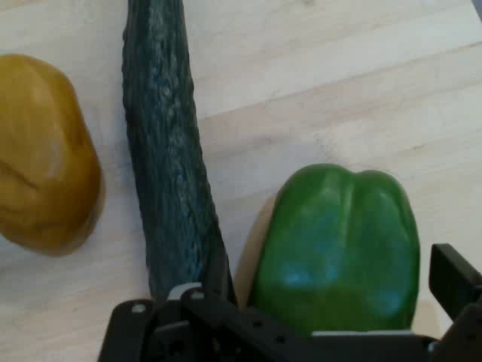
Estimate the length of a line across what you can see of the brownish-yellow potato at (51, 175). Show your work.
True span ~ 8.7 cm
Edge pixels: (51, 65), (51, 253)
Span in pixels = 253 - 65 = 188 px
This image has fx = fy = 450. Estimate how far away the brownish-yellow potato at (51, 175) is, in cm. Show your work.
Depth = focal length * true span / span in pixels = 450 * 8.7 / 188 = 20.8 cm
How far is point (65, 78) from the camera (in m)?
0.216
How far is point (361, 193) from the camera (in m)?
0.190
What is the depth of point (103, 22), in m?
0.266
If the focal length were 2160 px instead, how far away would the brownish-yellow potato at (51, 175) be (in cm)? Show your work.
Depth = focal length * true span / span in pixels = 2160 * 8.7 / 188 = 100.0 cm
